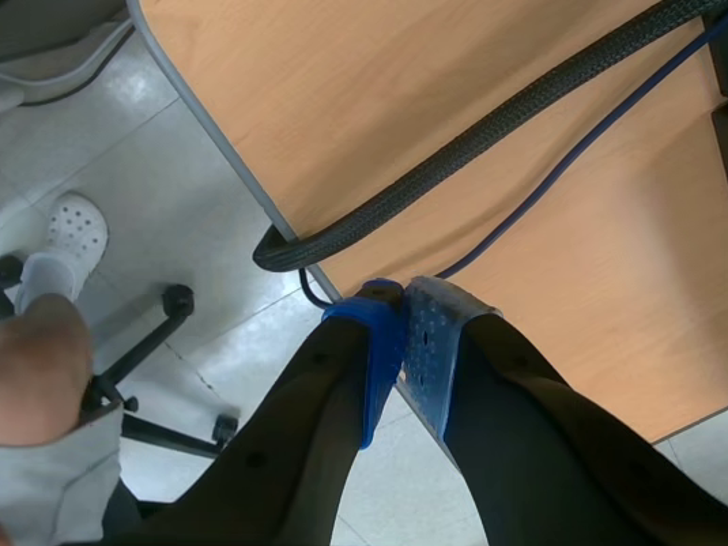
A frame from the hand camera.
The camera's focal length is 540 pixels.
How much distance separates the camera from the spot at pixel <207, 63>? approx. 0.268m
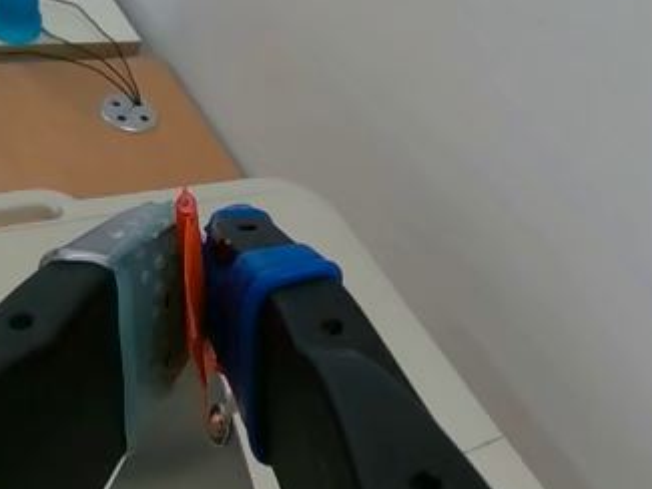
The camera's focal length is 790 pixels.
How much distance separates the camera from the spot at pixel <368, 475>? approx. 0.068m
